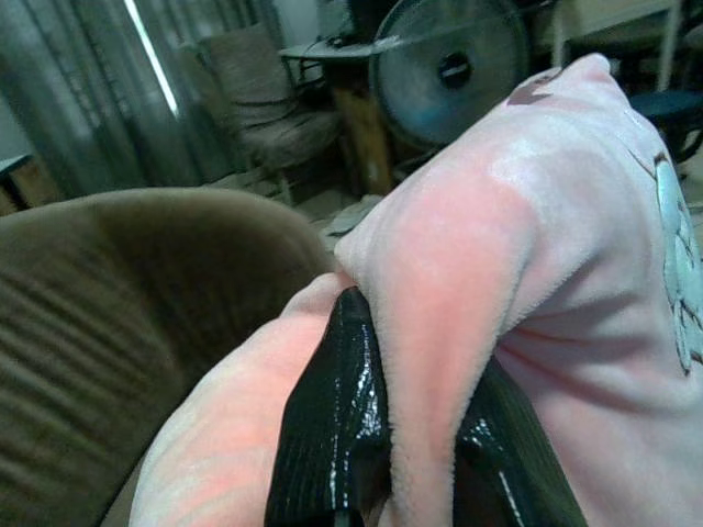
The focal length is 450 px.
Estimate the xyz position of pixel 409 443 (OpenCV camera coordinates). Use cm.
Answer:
(0.7, 2.4, 6.0)

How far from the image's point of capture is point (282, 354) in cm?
13.2

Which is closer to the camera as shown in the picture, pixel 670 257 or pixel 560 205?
pixel 560 205

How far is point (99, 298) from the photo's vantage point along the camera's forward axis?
0.668 metres

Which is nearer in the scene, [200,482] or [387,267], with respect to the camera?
[387,267]

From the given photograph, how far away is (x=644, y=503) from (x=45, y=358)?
678mm

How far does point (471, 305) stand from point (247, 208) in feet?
2.415

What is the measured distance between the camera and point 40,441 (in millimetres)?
547

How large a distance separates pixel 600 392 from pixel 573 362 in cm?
1.1

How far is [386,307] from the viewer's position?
0.067 m

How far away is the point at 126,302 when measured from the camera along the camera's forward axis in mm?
694

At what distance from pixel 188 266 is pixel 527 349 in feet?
2.315

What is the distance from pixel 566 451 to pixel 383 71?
51.07 inches

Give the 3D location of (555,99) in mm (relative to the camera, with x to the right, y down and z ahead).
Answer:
(72, -59, 159)

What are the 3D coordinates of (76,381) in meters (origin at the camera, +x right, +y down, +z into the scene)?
(-0.373, 0.158, 0.606)

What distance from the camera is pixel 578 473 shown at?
107 mm

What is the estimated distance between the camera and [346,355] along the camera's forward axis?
0.213 feet

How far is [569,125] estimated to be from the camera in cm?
10.8

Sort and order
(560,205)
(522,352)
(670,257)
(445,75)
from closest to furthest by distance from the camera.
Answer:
(560,205), (522,352), (670,257), (445,75)

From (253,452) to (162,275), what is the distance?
0.689 meters

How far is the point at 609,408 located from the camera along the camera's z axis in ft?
0.359

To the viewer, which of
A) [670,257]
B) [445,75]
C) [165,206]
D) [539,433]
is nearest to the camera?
[539,433]
